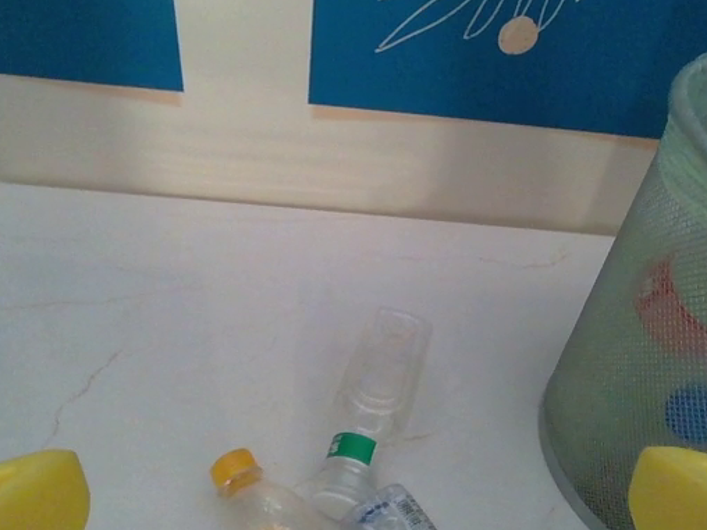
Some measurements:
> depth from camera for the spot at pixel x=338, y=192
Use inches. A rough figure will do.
25 inches
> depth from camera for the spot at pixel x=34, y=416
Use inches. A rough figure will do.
16 inches
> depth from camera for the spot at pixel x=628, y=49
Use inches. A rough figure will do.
20 inches
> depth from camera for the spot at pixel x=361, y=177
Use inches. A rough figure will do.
24 inches
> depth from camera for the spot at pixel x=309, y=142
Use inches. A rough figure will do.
23 inches
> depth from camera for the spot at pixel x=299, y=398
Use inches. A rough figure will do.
18 inches
